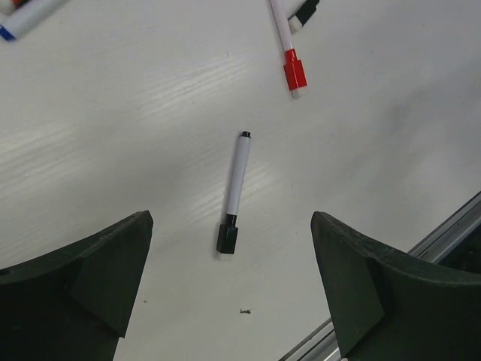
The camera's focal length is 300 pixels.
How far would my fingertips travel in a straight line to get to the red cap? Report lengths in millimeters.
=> 168 millimetres
